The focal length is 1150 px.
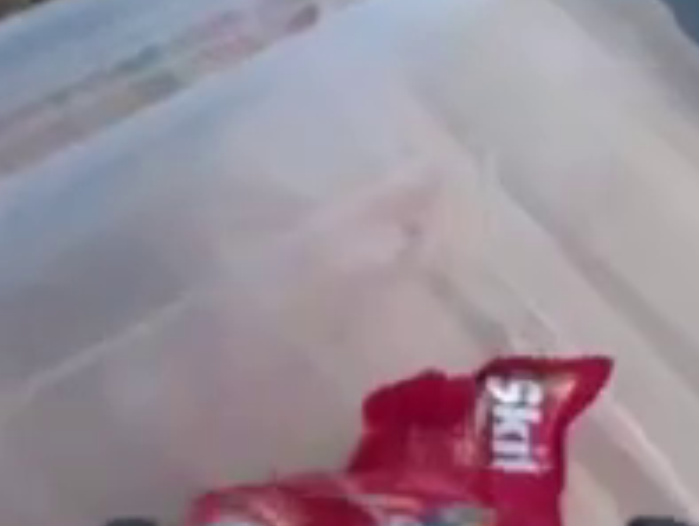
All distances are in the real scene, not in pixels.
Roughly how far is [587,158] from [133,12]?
212 millimetres

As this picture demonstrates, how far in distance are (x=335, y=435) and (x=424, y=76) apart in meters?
0.13

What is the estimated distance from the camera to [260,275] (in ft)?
1.14

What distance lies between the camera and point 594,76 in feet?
1.31

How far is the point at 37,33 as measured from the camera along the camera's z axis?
19.9 centimetres

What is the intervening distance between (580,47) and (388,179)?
8.8cm

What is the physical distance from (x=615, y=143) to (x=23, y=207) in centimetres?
24.4

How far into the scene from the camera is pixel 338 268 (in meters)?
0.35

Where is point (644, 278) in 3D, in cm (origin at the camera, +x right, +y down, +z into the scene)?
(9.1, 0.6, 36.4)

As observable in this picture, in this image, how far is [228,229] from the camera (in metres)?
0.35

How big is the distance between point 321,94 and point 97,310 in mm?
148

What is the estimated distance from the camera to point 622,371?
34.8 centimetres

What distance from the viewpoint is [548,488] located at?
0.30 metres

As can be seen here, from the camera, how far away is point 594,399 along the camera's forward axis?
1.023ft

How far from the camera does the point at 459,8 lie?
216 millimetres

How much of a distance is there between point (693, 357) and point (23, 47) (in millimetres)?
232

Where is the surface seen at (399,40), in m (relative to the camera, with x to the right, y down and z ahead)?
(0.009, -0.040, 0.214)

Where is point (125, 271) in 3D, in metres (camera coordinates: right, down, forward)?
(-0.066, 0.003, 0.341)
